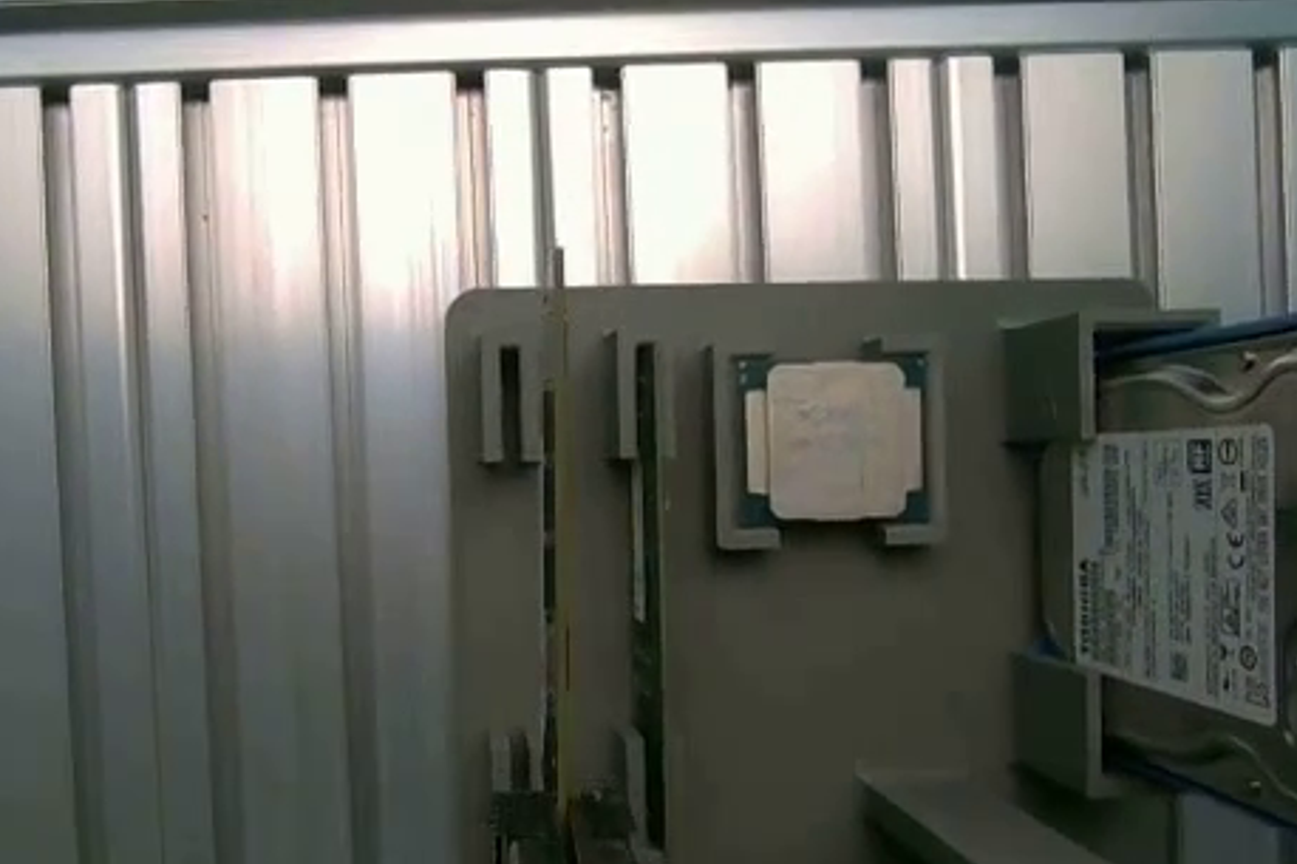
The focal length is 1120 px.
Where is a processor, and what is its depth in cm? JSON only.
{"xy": [836, 440], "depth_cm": 30.5}
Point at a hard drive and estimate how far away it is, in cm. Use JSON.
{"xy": [1224, 579], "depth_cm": 23.9}
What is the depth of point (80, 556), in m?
0.321
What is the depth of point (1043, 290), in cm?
32.4
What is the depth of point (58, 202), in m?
0.324
